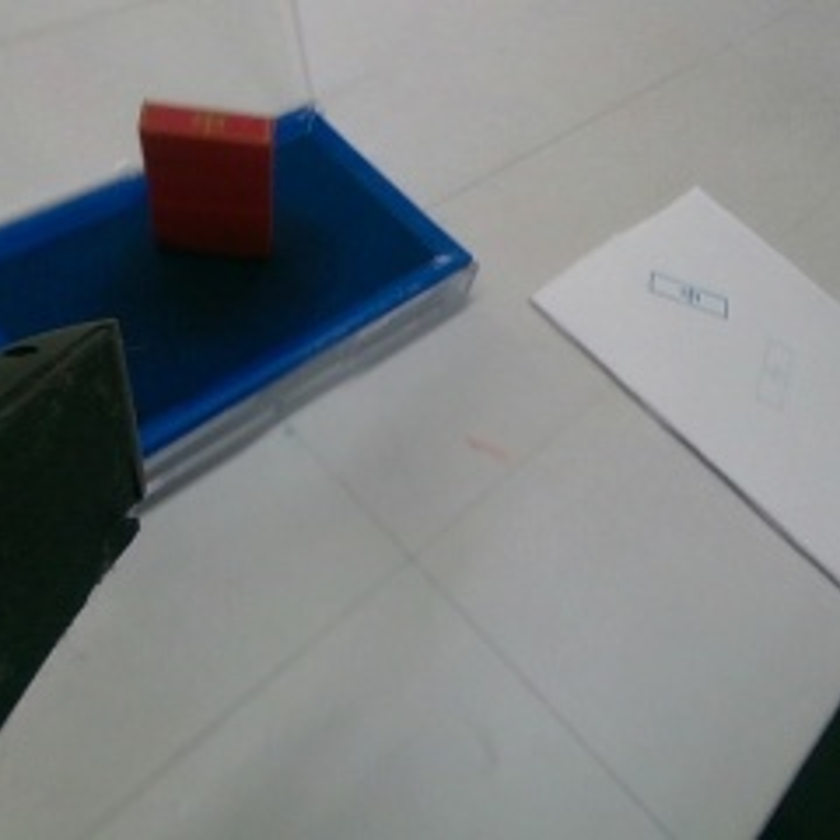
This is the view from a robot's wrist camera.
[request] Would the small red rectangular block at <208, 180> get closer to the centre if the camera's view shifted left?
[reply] yes
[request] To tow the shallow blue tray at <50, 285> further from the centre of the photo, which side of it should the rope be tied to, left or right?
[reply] left
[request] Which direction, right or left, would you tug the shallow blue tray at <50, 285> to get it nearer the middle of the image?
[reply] right
